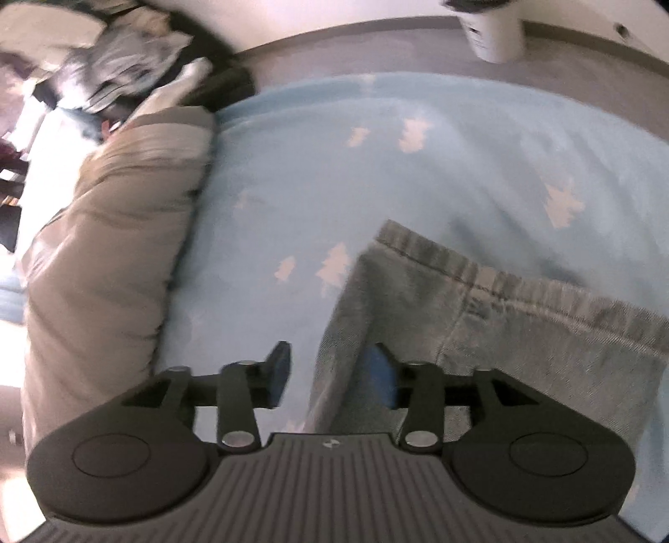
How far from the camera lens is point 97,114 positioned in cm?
129.9

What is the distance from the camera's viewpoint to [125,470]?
38mm

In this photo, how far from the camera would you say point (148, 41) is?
1023mm

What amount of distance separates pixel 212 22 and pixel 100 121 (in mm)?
935

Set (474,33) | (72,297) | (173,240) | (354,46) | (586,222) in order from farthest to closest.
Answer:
1. (354,46)
2. (474,33)
3. (173,240)
4. (72,297)
5. (586,222)

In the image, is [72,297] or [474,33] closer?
[72,297]

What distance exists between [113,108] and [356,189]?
5.783 ft

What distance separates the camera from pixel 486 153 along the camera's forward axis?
0.670 ft

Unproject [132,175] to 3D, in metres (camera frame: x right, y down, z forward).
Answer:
(-0.242, -0.115, 0.303)

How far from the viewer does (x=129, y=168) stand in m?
0.301

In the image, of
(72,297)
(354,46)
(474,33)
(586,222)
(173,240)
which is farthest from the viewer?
(354,46)

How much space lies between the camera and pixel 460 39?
0.796 meters

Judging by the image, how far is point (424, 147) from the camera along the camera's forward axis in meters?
0.231

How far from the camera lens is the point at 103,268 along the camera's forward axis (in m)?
0.300

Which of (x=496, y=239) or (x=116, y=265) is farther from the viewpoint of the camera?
(x=116, y=265)

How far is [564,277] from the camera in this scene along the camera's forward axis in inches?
6.34

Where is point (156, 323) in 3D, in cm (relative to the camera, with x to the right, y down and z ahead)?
(-24.2, 7.2, 36.9)

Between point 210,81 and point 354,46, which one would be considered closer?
point 210,81

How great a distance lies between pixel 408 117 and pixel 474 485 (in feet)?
0.882

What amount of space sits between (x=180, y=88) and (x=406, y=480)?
0.587m

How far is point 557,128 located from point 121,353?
52.9 cm

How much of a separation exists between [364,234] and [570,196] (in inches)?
6.46

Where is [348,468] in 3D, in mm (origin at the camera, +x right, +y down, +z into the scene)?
(3, 36, 48)
